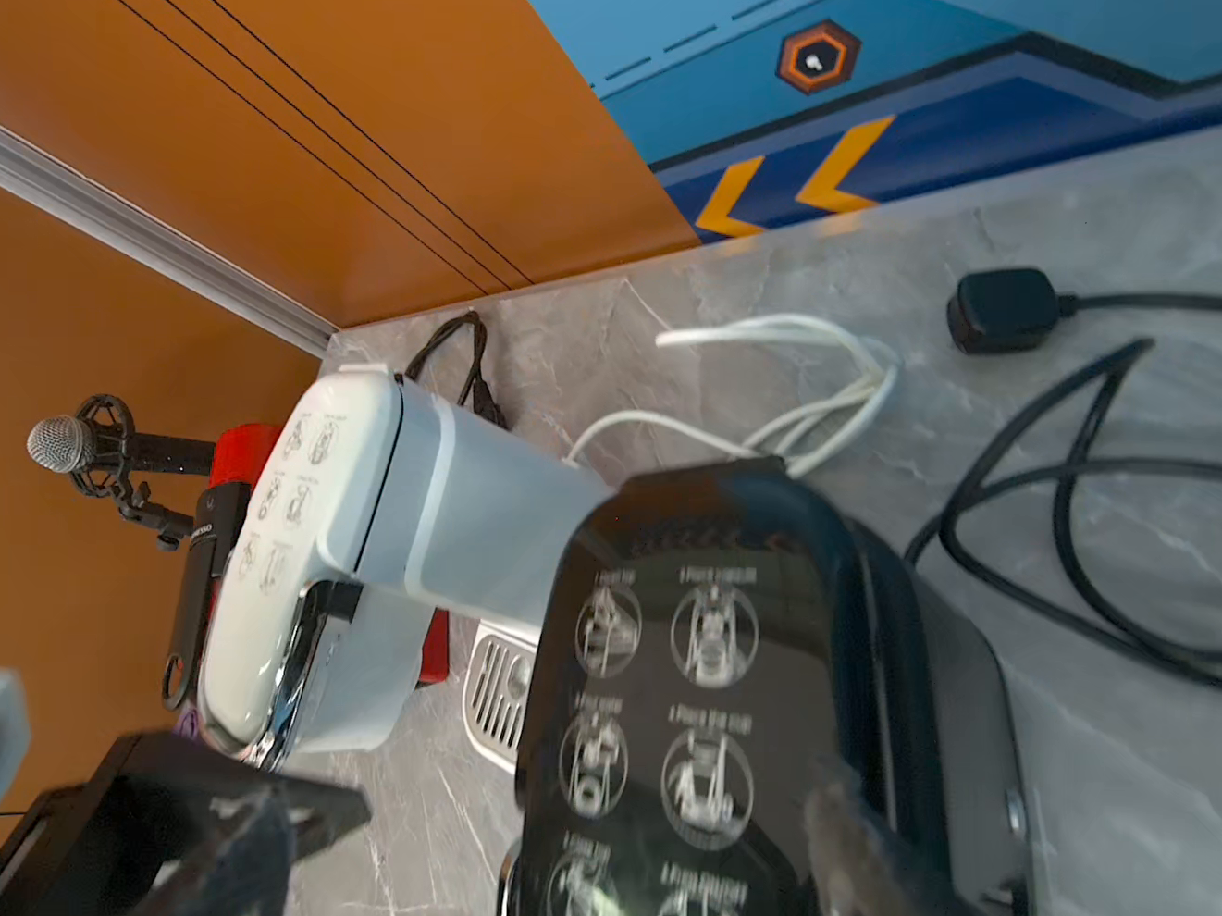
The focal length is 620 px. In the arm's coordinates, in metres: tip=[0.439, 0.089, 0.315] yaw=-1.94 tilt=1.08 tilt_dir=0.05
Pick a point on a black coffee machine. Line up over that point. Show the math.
Black coffee machine: pixel (771, 865)
Where the gripper would land: (729, 816)
Error right in the image ~ 0.008 m
Error up in the image ~ -0.009 m
Image right, in the arm's axes = (cos(yaw), sin(yaw)) = (cos(-1.94), sin(-1.94)) = (-0.361, -0.933)
Image up, in the arm's axes = (-sin(yaw), cos(yaw)) = (0.933, -0.361)
Move = error right * image right + error up * image up = 0.008 * (-0.361, -0.933) + (-0.009) * (0.933, -0.361) = (-0.011, -0.004) m
New position = tip + move = (0.439, 0.089) + (-0.011, -0.004) = (0.428, 0.085) m
Distance to move = sqrt((-0.011)**2 + (-0.004)**2) = 0.012 m
Lined up to begin with (within 0.02 m)? 0.012 < 0.02, so yes
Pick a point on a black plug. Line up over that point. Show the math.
Black plug: pixel (1005, 310)
Where the gripper would land: (729, 816)
Error right in the image ~ 0.098 m
Error up in the image ~ 0.223 m
Image right, in the arm's axes = (cos(yaw), sin(yaw)) = (cos(-1.94), sin(-1.94)) = (-0.361, -0.933)
Image up, in the arm's axes = (-sin(yaw), cos(yaw)) = (0.933, -0.361)
Move = error right * image right + error up * image up = 0.098 * (-0.361, -0.933) + 0.223 * (0.933, -0.361) = (0.173, -0.172) m
New position = tip + move = (0.439, 0.089) + (0.173, -0.172) = (0.612, -0.083) m
Distance to move = sqrt(0.173**2 + (-0.172)**2) = 0.244 m
Lined up to begin with (within 0.02 m)? 0.244 >= 0.02, so no
